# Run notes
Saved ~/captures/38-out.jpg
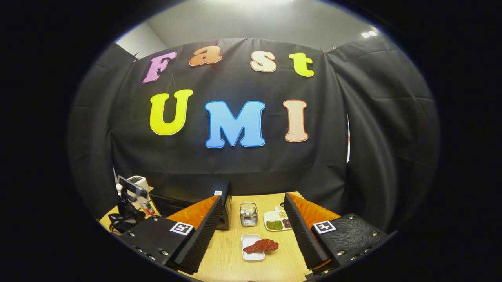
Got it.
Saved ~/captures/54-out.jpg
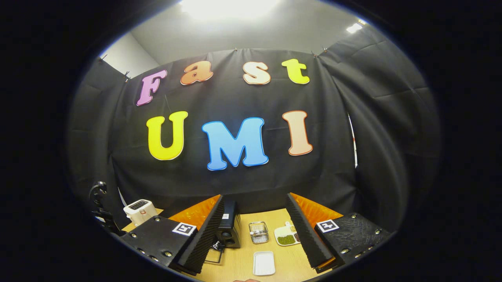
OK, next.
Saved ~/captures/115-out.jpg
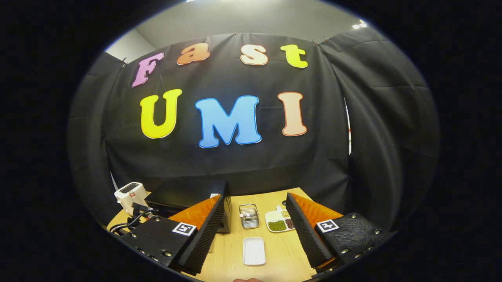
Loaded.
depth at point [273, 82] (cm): 68.3
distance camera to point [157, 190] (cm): 41.4
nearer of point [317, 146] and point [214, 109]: point [214, 109]
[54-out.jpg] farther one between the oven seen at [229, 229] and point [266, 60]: point [266, 60]
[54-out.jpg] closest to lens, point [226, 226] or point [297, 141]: point [226, 226]
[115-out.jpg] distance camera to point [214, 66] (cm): 60.3
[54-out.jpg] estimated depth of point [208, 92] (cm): 68.3
